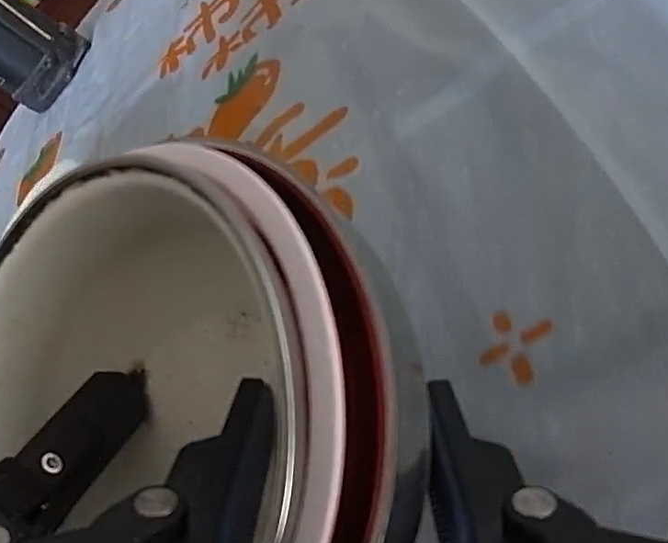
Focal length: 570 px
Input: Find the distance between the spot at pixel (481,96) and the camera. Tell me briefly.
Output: Relative to the camera, the spot at pixel (481,96) sits at a depth of 17.3 cm.
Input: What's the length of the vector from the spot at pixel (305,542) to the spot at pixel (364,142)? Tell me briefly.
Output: The distance from the spot at pixel (305,542) to the spot at pixel (364,142) is 14.9 cm.
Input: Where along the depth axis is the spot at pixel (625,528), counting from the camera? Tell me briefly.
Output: The spot at pixel (625,528) sits 9.9 cm from the camera.
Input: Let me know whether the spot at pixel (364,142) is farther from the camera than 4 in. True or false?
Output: true
